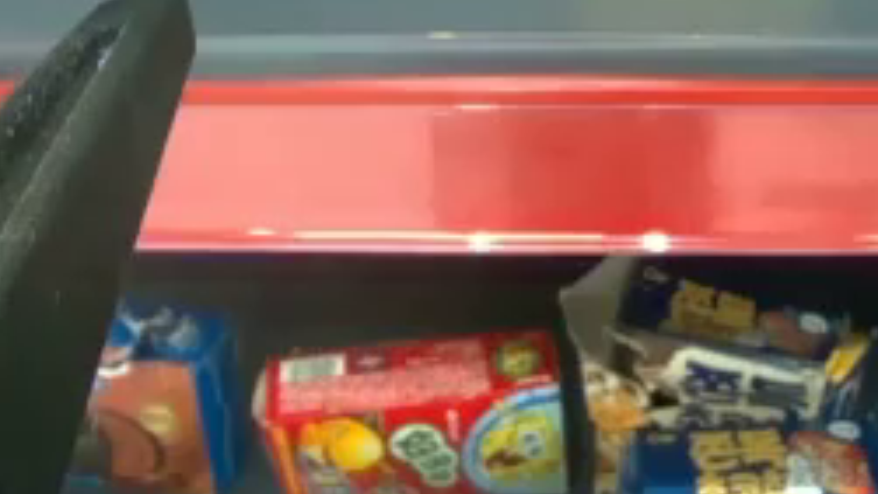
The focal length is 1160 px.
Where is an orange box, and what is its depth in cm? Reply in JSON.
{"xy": [400, 425], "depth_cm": 55.9}
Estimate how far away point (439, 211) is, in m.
0.269
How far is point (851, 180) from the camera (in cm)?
26.1
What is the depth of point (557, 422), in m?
0.557
